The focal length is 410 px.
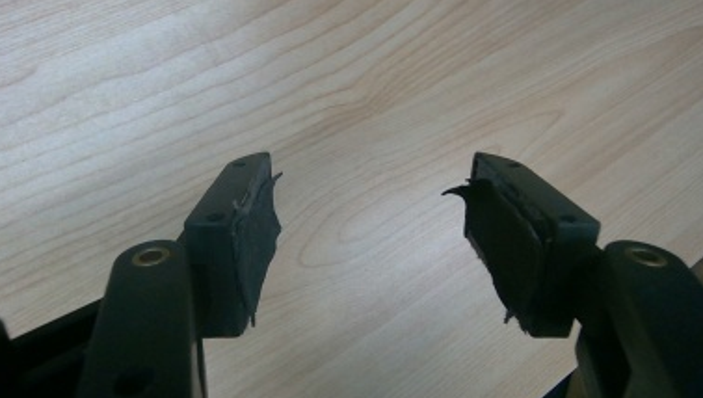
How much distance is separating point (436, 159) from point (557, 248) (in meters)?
0.141

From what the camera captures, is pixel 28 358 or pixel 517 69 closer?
pixel 28 358

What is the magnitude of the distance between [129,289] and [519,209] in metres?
0.077

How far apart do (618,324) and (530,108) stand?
19.3 centimetres

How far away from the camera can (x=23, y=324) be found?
16.0 centimetres

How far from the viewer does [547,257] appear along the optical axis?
0.256 feet

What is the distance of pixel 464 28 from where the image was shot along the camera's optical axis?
225mm

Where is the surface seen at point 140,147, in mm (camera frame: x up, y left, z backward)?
(23, 94, -176)

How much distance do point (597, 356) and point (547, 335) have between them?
0.050 ft

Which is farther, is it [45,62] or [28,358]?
[45,62]

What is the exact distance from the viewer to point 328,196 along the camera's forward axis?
0.197 meters

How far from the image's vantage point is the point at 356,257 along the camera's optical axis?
0.653ft

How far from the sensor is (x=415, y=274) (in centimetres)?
20.7

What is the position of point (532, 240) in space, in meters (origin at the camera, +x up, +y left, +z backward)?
(-0.008, -0.036, -0.081)

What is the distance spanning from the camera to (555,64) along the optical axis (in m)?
0.240

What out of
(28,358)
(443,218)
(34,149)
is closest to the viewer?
(28,358)

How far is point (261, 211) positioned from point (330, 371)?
12.5 cm

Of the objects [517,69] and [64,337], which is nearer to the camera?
[64,337]

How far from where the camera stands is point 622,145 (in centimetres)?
25.0

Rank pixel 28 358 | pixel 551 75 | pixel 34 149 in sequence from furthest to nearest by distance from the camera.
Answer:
pixel 551 75 → pixel 34 149 → pixel 28 358

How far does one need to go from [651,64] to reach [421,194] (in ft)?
0.610

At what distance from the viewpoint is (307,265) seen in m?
0.192

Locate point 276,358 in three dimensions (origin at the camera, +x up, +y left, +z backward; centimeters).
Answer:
(-7.3, 3.5, -18.5)
